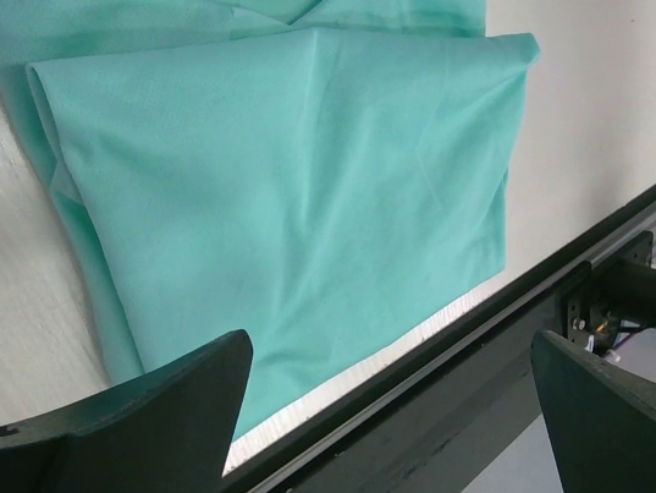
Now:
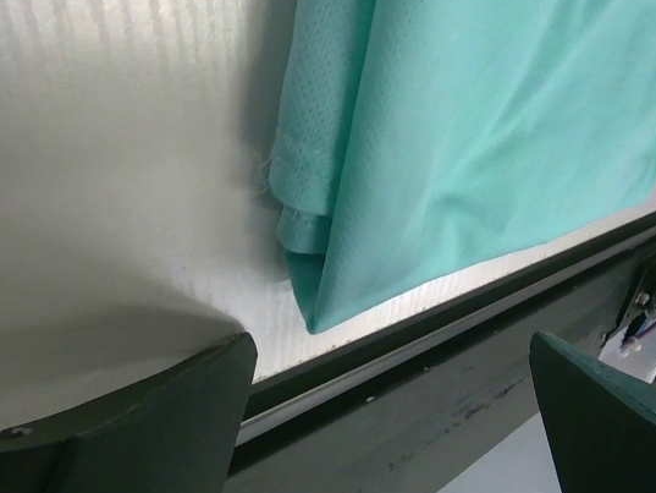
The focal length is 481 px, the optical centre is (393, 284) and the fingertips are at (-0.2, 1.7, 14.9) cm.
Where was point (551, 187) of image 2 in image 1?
[362, 314]
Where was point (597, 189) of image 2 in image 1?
[416, 294]
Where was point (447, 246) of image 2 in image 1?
[282, 384]
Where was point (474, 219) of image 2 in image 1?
[297, 361]
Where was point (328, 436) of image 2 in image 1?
out of view
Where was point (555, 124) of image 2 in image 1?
[340, 278]
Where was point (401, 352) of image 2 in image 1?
[307, 454]
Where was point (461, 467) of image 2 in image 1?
out of view
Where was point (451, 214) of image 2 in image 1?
[273, 365]
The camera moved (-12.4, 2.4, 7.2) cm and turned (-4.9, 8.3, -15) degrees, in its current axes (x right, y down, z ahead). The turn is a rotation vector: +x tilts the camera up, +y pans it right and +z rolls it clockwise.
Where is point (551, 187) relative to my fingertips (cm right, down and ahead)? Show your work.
In image 1: (362, 314)
Lens distortion: small
With the camera's turn undone = (362, 314) rotated by (4.9, -8.3, 15) degrees = (290, 255)
Parallax in x = 290 - 551 = -261 px
Pixels from centre = 290 - 393 = -103 px
Depth = (focal length * move right - pixels from centre * move ahead) / parallax = (481 * (-12.4) - (-103) * 7.2) / (-261) = (-5964.4 - (-741.6)) / (-261) = -5222.8 / (-261) = 20.0 cm
Right of the camera = (x - centre x) * depth / focal length = (551 - 393) * 20.0 / 481 = 6.6 cm
Down from the camera = (y - centre y) * depth / focal length = (187 - 284) * 20.0 / 481 = -4.0 cm
From the fingertips = (right, down, depth) - fingertips = (6.6, -4.0, 20.0) - (-0.2, 1.7, 14.9) = (6.8, -5.7, 5.1) cm
Between the fingers? no
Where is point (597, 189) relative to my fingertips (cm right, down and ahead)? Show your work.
In image 1: (416, 294)
Lens distortion: small
With the camera's turn undone = (416, 294) rotated by (4.9, -8.3, 15) degrees = (349, 250)
Parallax in x = 349 - 597 = -248 px
Pixels from centre = 349 - 393 = -44 px
Depth = (focal length * move right - pixels from centre * move ahead) / parallax = (481 * (-12.4) - (-44) * 7.2) / (-248) = (-5964.4 - (-316.8)) / (-248) = -5647.6 / (-248) = 22.8 cm
Right of the camera = (x - centre x) * depth / focal length = (597 - 393) * 22.8 / 481 = 9.7 cm
Down from the camera = (y - centre y) * depth / focal length = (189 - 284) * 22.8 / 481 = -4.5 cm
From the fingertips = (right, down, depth) - fingertips = (9.7, -4.5, 22.8) - (-0.2, 1.7, 14.9) = (9.9, -6.2, 7.9) cm
Between the fingers? no
